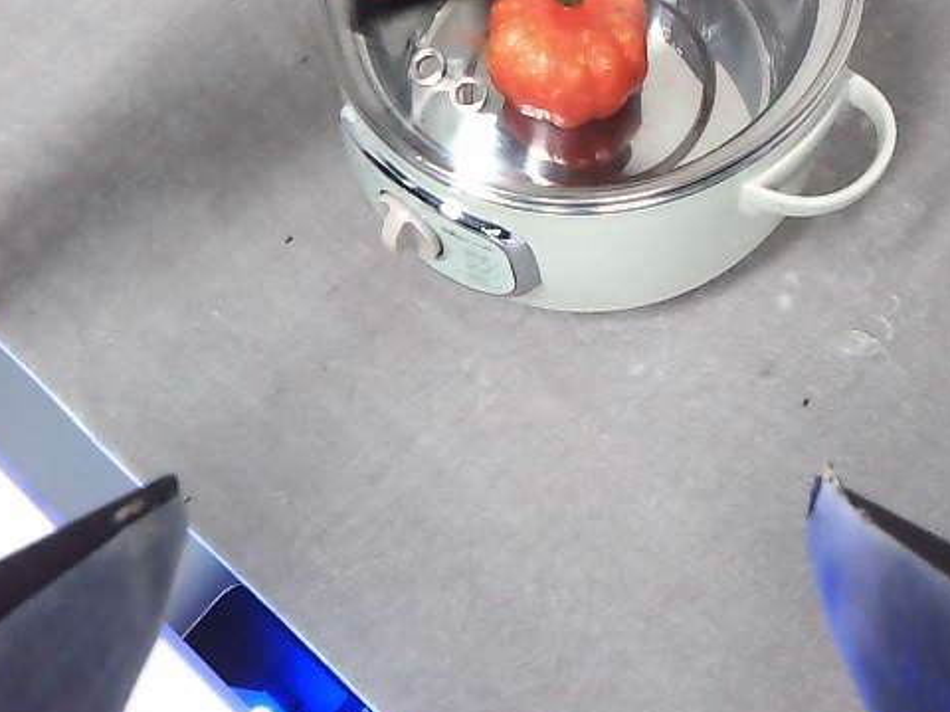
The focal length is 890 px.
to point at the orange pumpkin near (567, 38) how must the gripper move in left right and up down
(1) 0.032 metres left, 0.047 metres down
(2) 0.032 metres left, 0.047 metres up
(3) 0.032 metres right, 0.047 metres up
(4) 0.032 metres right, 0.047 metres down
3
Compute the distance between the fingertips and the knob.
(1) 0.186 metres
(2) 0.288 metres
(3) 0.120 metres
2
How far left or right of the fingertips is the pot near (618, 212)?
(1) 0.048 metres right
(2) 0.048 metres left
1
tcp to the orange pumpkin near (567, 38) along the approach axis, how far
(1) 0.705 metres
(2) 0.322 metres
2
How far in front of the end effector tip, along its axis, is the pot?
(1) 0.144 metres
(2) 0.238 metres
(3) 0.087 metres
2
